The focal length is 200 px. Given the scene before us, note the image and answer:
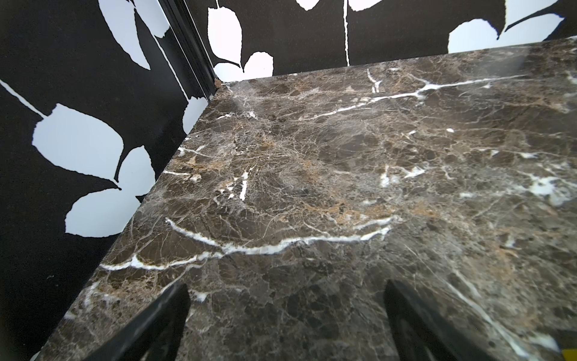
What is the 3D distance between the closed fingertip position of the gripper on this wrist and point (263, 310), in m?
0.071

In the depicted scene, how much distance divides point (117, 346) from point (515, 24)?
542mm

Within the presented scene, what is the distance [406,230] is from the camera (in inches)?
6.45

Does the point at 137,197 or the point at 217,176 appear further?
the point at 137,197

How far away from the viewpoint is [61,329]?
17.0 centimetres

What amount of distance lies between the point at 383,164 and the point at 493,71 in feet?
0.711

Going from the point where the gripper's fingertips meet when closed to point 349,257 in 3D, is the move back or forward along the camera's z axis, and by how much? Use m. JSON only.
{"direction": "forward", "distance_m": 0.065}

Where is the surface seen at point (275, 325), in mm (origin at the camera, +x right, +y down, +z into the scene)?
(-6, 99, 142)

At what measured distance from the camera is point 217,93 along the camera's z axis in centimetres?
39.3

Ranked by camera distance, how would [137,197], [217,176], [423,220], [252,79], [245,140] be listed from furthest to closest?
[252,79] > [137,197] > [245,140] > [217,176] > [423,220]

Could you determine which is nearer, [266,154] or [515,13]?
[266,154]

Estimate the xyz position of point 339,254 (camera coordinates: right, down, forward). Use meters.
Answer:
(0.045, 0.060, 0.163)

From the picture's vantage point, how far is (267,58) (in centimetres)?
40.4

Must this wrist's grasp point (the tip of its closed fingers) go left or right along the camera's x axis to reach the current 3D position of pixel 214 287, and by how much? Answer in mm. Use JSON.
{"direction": "left", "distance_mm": 57}

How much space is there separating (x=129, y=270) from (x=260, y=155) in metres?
0.172

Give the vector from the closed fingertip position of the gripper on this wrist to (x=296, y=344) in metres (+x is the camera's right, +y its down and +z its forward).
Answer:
(0.009, 0.054, 0.038)

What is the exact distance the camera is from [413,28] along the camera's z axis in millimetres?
333

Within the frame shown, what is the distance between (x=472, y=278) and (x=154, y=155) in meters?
0.404

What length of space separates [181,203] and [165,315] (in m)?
0.172

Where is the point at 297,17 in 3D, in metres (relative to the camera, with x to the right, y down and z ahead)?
(0.025, -0.255, 0.349)

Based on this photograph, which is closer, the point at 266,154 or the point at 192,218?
the point at 192,218

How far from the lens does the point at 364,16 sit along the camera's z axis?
332mm

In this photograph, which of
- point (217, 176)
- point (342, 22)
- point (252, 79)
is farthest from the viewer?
point (252, 79)

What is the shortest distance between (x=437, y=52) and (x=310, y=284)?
419 millimetres

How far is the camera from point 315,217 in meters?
0.188

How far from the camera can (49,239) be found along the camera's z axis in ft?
0.707

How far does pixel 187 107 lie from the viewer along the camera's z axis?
40.4 cm
